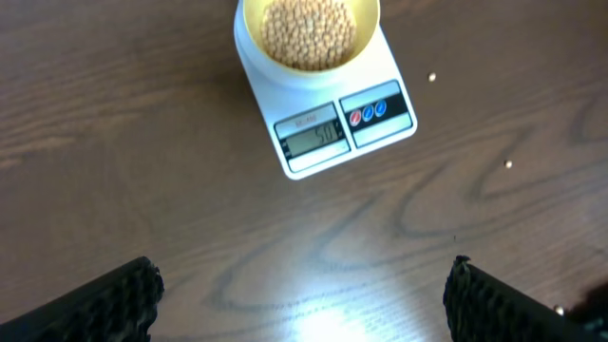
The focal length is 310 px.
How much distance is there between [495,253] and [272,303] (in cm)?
24.8

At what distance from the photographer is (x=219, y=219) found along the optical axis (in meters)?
0.326

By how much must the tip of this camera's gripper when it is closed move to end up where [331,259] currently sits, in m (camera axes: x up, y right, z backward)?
(-0.060, 0.027, -0.232)

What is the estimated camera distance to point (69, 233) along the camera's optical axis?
0.319 m

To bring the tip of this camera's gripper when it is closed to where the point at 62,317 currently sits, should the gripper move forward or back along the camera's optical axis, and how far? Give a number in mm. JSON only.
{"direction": "back", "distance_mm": 34}

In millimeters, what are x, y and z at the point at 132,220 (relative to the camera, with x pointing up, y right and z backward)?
(-52, -183, -322)

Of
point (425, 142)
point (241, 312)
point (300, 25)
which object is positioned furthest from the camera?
point (425, 142)

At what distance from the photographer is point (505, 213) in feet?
1.113

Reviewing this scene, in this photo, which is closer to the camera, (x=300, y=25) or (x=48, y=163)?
(x=300, y=25)

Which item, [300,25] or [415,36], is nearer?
[300,25]

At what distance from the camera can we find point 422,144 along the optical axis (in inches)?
13.47

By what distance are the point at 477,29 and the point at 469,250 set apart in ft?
0.832

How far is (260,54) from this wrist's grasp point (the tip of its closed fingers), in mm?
216

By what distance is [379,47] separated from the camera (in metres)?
0.327

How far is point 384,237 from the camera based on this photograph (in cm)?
33.1

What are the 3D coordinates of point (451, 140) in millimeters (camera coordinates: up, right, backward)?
(35, 162, -344)

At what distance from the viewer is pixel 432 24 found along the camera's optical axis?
356 mm

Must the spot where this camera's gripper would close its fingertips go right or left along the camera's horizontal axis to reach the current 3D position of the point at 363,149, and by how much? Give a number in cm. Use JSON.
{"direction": "right", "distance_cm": 6.1}

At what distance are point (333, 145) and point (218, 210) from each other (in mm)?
140

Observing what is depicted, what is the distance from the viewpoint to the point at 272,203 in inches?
12.98

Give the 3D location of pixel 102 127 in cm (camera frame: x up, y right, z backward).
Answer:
(4.7, -22.0, -33.0)

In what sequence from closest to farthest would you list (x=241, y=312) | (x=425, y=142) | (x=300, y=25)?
(x=300, y=25) < (x=241, y=312) < (x=425, y=142)

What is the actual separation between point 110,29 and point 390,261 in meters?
0.399

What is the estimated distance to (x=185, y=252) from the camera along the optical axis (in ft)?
1.055

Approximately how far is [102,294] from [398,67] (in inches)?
13.73

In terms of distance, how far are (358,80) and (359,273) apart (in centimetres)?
20.3

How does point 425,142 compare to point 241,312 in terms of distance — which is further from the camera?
point 425,142
